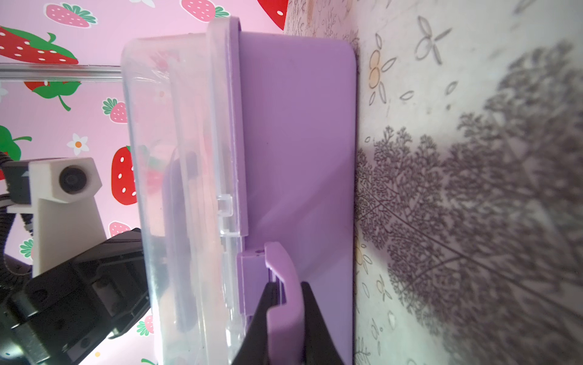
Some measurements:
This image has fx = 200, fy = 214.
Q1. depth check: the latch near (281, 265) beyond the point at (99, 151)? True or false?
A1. False

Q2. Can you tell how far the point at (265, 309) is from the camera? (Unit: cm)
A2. Looks like 7.5 centimeters.

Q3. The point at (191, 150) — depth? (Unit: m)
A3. The depth is 0.109 meters.

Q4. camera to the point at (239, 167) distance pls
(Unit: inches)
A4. Its depth is about 4.1 inches.

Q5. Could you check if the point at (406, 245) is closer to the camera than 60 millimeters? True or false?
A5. False

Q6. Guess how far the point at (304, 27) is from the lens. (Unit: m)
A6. Roughly 0.248 meters from the viewpoint.

